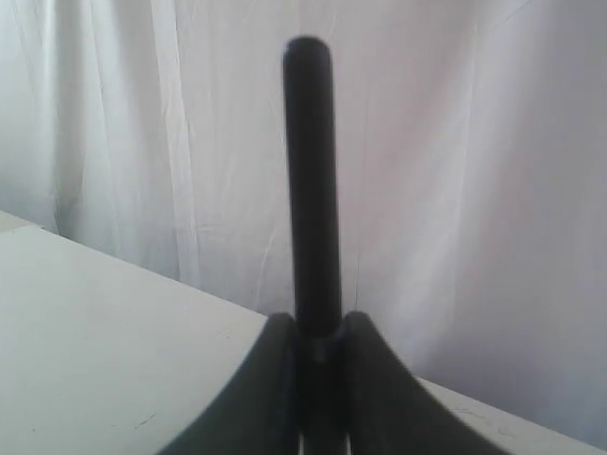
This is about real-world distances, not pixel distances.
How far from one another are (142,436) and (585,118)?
0.592 metres

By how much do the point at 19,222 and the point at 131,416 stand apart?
843mm

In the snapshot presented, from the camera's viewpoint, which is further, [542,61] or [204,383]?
[204,383]

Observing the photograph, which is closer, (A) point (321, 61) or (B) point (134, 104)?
(A) point (321, 61)

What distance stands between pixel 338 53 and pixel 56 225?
1.042 metres

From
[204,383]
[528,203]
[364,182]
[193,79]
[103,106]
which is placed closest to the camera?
[528,203]

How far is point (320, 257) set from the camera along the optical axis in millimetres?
99

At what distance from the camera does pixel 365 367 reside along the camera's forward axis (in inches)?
3.63

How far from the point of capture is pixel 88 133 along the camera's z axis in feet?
4.060

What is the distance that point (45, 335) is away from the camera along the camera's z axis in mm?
792

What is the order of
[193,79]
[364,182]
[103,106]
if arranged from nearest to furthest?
[364,182] < [193,79] < [103,106]

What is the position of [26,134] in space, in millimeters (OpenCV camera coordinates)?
(-745, -250, 1436)

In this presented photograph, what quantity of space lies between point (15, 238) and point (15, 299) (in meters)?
0.321

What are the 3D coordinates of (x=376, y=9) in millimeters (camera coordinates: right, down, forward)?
(96, -285, 685)

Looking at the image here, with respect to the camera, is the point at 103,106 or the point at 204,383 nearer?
the point at 204,383

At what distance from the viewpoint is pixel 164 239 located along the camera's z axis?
114.3 cm

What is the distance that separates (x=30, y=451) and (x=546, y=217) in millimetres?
625

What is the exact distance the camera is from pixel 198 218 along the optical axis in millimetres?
1052

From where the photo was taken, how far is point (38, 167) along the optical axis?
56.44 inches

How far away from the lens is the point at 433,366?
0.772m

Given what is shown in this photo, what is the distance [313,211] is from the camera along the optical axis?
0.318ft

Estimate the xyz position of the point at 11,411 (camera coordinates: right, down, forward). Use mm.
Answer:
(-340, 214, 631)

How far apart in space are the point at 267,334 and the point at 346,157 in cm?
69.3
